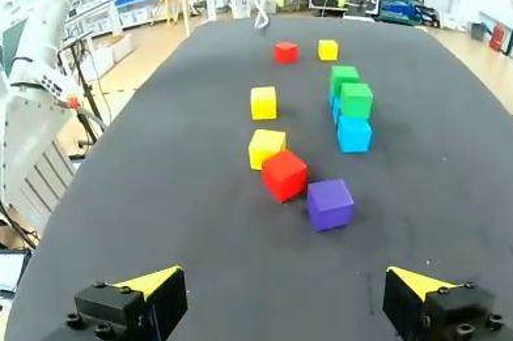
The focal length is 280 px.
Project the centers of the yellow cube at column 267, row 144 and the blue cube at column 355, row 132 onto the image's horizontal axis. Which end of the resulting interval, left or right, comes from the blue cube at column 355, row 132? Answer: Right.
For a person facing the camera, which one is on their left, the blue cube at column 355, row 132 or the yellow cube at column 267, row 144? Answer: The blue cube.
